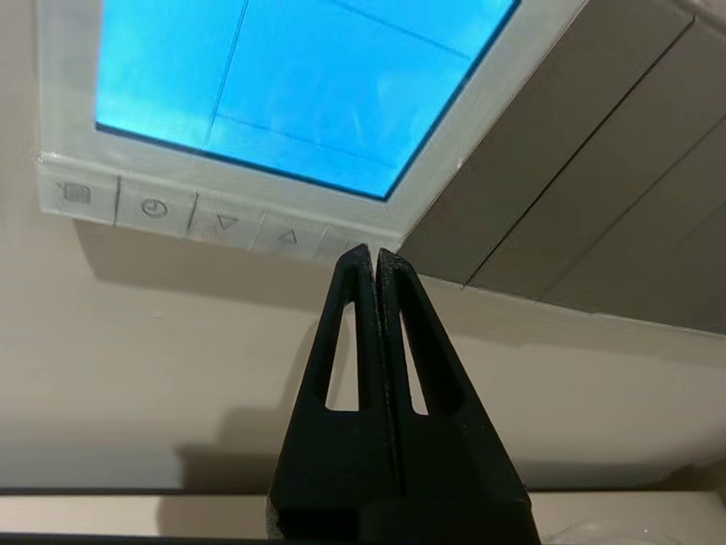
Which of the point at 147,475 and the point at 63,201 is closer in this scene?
the point at 63,201

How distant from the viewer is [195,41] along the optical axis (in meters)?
0.09

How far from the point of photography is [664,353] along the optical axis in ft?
0.83

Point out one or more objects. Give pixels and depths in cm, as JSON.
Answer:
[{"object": "buttons", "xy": [189, 219], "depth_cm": 11.5}, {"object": "blue screen", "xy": [302, 82], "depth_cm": 9.6}]

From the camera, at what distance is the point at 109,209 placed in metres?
0.11

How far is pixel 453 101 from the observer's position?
0.10m

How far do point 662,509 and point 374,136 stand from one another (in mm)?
426

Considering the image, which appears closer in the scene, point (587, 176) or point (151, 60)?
point (151, 60)

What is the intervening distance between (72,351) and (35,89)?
110 mm

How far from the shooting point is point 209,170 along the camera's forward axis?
0.11m

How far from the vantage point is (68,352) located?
17.9 centimetres

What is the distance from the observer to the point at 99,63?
0.280ft

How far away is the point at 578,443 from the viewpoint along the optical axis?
0.35 m

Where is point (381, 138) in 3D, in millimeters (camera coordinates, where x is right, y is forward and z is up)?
(4, 108, 29)

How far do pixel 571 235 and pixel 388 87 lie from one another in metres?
0.08

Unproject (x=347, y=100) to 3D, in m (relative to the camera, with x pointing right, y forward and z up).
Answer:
(-0.003, 0.100, 0.035)

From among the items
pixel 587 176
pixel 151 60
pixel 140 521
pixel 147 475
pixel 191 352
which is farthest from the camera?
pixel 147 475

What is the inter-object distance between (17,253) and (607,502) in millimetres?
407
